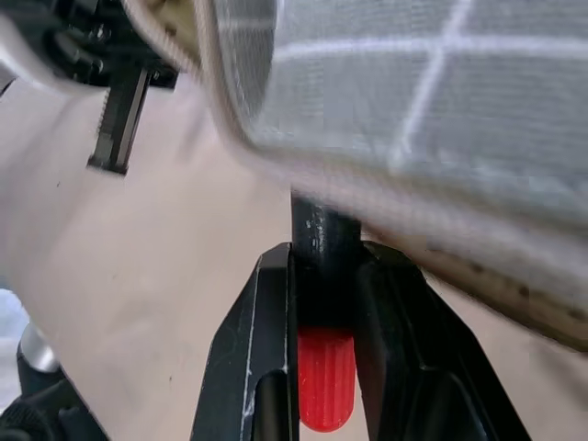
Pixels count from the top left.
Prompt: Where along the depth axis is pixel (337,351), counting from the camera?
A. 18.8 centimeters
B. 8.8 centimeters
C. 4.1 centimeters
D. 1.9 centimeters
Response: B.

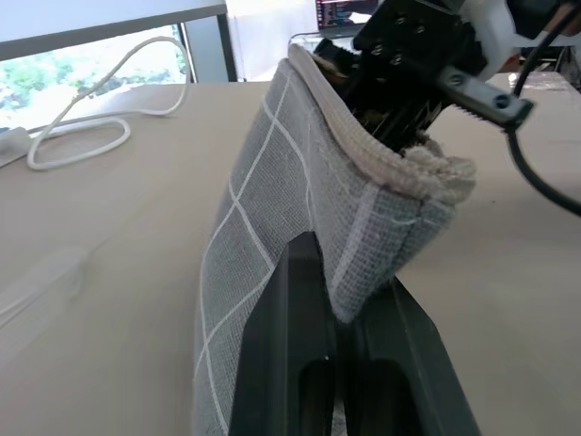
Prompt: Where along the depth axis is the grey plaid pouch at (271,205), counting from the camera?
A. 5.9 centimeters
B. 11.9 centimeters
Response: B.

